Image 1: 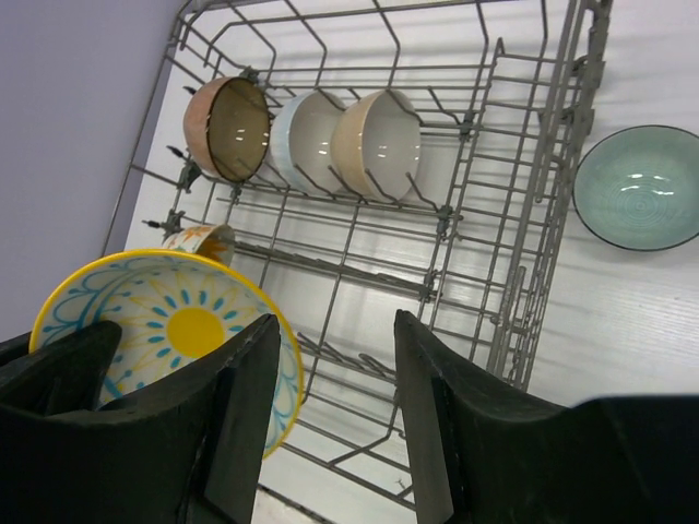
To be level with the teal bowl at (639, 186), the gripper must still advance 22.6 centimeters.
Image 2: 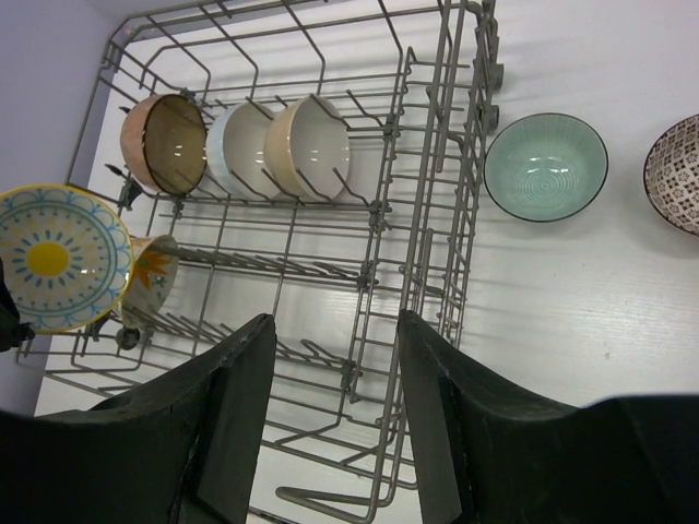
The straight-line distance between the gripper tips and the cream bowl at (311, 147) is 38.0 centimeters.
